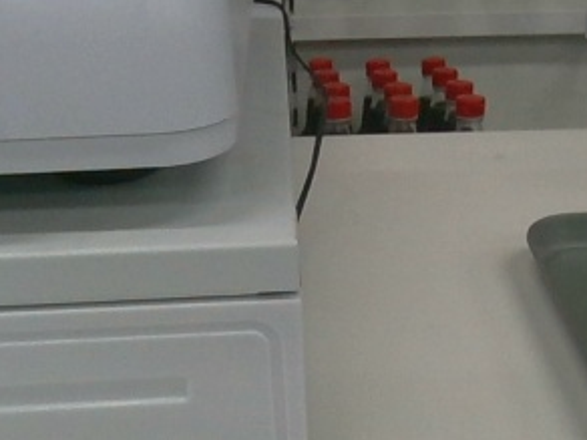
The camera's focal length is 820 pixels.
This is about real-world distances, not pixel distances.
<question>How far apart, point to point, are the spot at column 212, row 272 and the spot at column 67, row 55?</question>
<answer>About 6.2cm</answer>
<question>i need the depth for the spot at column 411, row 350</question>
<answer>About 36.4cm</answer>
<question>Is the spot at column 497, row 230 nearer to the point the photo was taken from than the spot at column 212, row 272?</question>
<answer>No</answer>
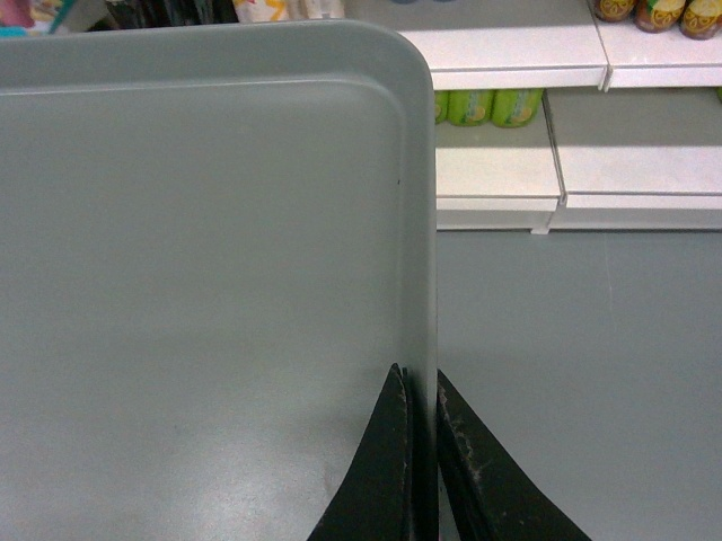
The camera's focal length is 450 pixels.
<question>How far apart, point to point, are the spot at column 296, row 388 and the spot at column 209, row 511?</question>
<answer>About 3.0cm</answer>
<question>i need the depth for the spot at column 487, row 95</question>
<answer>About 97.8cm</answer>
<question>Is the spot at column 225, row 488 nearer to the point the photo was taken from than the spot at column 678, row 211?</question>
<answer>Yes</answer>
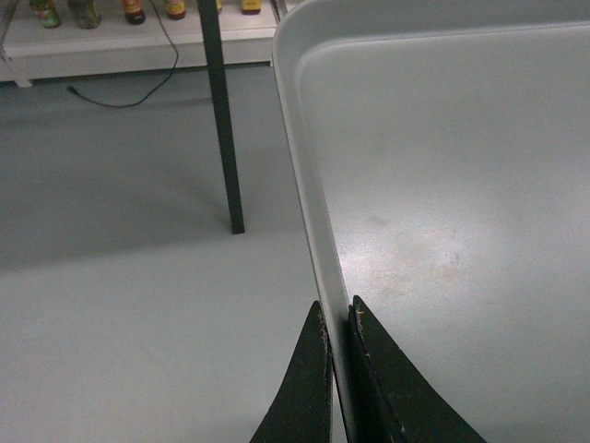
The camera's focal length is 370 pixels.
<question>How far apart, point to point, are the spot at column 545, row 177 and the spot at column 112, row 15?</question>
<answer>About 158.1cm</answer>
<question>i need the depth for the spot at column 545, row 177</question>
<answer>About 12.5cm</answer>
<question>Is the spot at column 112, row 15 nearer to the point the photo was taken from than the spot at column 489, row 318?</question>
<answer>No</answer>
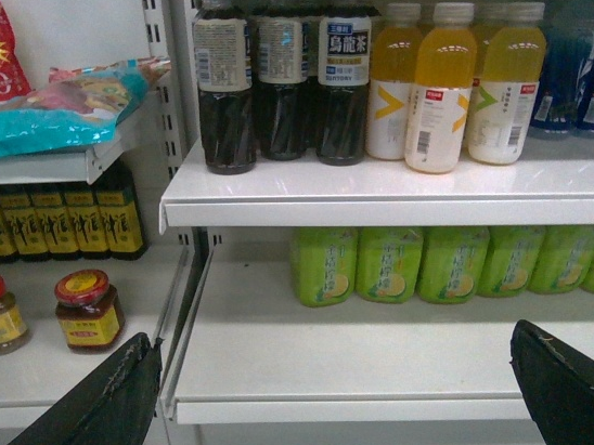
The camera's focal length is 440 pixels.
<question>How far apart, point to point, are the spot at column 13, row 165 and the spot at column 569, row 306?</question>
<answer>About 82.4cm</answer>
<question>i need the depth for the spot at column 569, row 306</question>
<answer>About 72.9cm</answer>
<question>Is the spot at column 572, row 129 nearer to the point the photo was taken from than the spot at column 489, row 142?</question>
<answer>No</answer>
